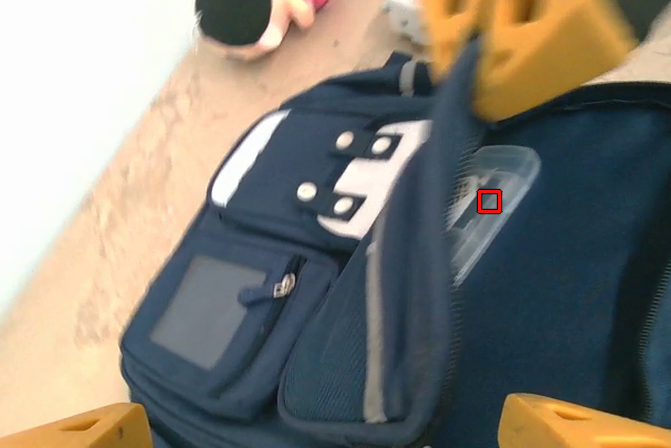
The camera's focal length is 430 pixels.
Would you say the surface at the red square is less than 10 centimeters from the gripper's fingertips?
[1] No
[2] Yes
1
